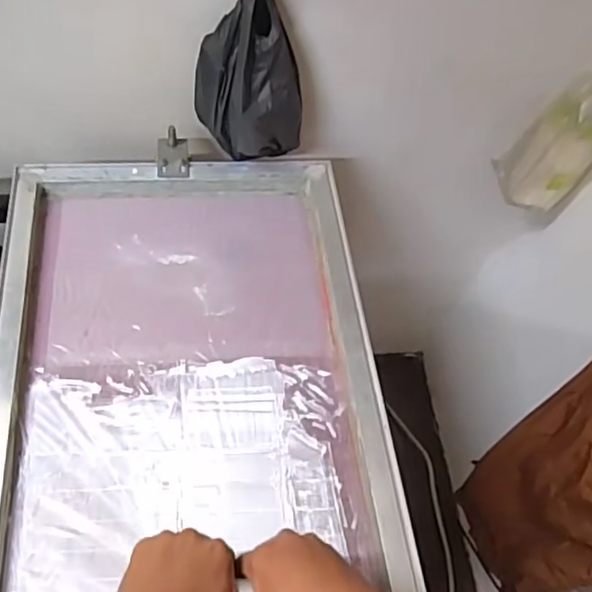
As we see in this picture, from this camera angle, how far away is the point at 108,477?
623 mm

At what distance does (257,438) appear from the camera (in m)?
0.675

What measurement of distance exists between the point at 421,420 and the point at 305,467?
1.036m

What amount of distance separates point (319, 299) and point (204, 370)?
190 mm

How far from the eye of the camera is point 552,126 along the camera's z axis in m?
1.037

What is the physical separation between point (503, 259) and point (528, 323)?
0.144m

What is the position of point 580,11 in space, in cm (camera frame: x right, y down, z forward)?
(40.3, -40.5, 96.7)

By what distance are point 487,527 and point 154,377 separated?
903 millimetres

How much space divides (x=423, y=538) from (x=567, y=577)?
0.296 metres

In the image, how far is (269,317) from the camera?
779mm

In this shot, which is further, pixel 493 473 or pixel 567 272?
pixel 493 473

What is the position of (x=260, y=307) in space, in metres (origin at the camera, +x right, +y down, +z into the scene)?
(-0.049, 0.016, 0.785)

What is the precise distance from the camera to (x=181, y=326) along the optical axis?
75.2 cm

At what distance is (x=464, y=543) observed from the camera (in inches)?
57.87

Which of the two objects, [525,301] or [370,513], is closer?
[370,513]

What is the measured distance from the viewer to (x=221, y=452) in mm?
658

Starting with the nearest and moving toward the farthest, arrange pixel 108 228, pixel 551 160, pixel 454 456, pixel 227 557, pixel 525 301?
pixel 227 557 → pixel 108 228 → pixel 551 160 → pixel 525 301 → pixel 454 456

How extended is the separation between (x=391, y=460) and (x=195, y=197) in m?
0.464

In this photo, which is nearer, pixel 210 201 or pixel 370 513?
pixel 370 513

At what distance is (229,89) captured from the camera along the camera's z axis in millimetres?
831

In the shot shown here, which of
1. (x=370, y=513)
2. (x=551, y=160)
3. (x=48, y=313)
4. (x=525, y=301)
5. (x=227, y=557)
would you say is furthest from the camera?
(x=525, y=301)

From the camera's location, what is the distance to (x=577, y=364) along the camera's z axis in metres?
1.115

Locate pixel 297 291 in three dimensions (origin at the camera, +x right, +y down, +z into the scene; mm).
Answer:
(-1, -4, 809)
